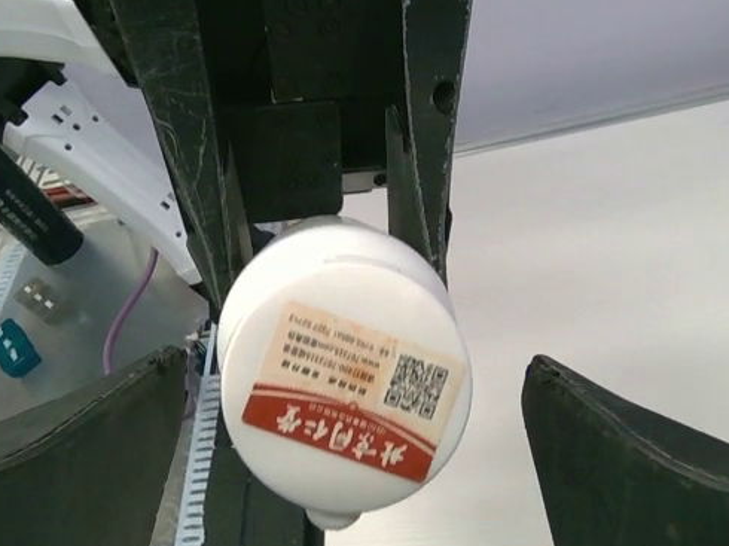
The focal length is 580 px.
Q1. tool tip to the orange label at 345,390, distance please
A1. My estimate: 0.06 m.

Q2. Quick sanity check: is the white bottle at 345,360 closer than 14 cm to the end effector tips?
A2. yes

